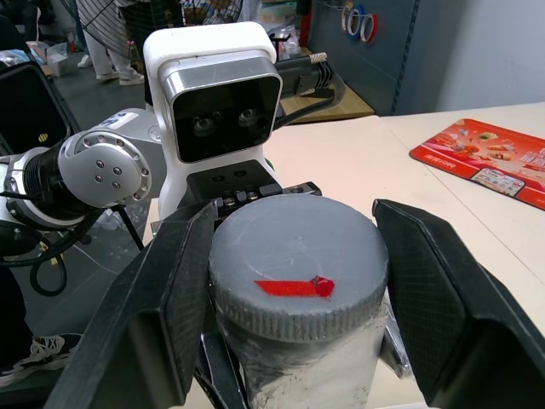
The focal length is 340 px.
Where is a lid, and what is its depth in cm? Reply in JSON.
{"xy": [290, 239], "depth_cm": 8.9}
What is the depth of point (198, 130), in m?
0.13
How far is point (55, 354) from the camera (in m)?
1.00
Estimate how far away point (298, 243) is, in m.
0.09
